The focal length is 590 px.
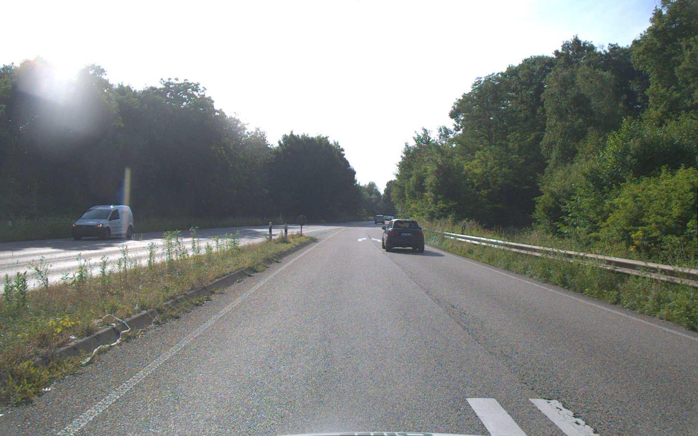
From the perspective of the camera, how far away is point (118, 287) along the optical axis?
33.2ft

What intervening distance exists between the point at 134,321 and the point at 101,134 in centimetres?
3927

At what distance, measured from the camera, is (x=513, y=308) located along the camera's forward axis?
1040 centimetres

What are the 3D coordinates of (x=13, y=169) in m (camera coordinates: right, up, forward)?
(-21.97, 2.80, 37.84)

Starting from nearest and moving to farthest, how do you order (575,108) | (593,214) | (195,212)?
(593,214), (575,108), (195,212)

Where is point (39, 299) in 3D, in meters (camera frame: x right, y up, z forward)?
(-4.38, -1.12, 8.16)

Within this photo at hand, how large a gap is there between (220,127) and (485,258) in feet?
146

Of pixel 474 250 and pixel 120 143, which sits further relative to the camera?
pixel 120 143

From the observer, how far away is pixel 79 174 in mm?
44864

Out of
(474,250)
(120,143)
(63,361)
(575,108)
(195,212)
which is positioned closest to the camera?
(63,361)

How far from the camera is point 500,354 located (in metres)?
6.84

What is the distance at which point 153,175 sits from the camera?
4983cm

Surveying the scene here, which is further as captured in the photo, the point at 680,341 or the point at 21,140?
the point at 21,140

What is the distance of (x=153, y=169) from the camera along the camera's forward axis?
50.3 metres

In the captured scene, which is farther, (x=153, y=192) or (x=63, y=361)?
(x=153, y=192)

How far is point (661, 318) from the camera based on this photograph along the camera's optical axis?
31.6 ft

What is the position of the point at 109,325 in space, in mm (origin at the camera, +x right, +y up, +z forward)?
(-3032, -1309, 7263)

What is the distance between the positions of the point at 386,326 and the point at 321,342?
1.35 m

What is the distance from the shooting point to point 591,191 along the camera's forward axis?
31.1 meters

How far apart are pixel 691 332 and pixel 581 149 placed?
35526mm

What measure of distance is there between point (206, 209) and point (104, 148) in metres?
31.9

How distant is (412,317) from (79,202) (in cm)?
3883

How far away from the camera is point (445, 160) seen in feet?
176
